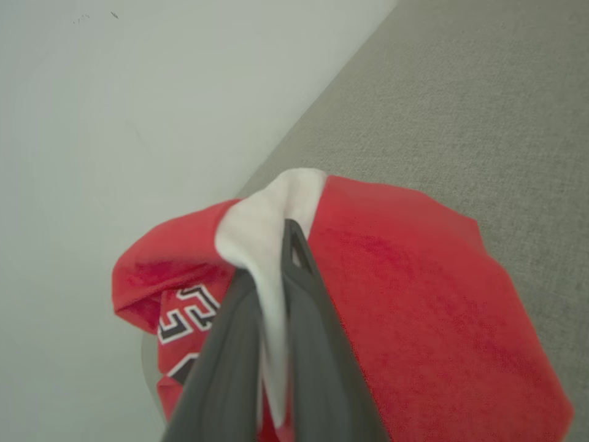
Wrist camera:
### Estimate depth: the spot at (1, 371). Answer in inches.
12.5 in

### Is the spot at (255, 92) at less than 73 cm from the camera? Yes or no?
yes

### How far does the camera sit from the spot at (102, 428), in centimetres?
44.4 cm

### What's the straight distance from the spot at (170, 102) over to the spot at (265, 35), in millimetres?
171 mm

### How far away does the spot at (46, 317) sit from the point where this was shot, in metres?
0.336 m

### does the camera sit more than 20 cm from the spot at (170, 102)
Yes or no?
yes

